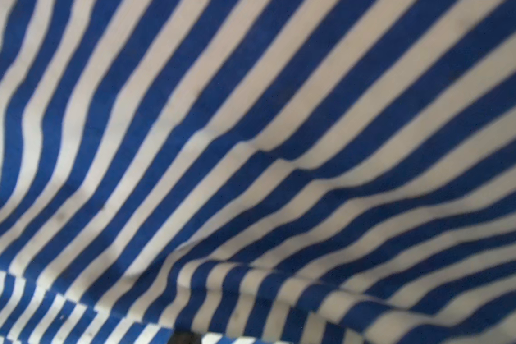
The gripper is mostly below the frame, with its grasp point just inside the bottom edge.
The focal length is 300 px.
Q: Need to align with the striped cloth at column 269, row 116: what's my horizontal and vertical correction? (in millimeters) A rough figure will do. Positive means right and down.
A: (5, -61)
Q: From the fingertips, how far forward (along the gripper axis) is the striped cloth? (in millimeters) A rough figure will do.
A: 13
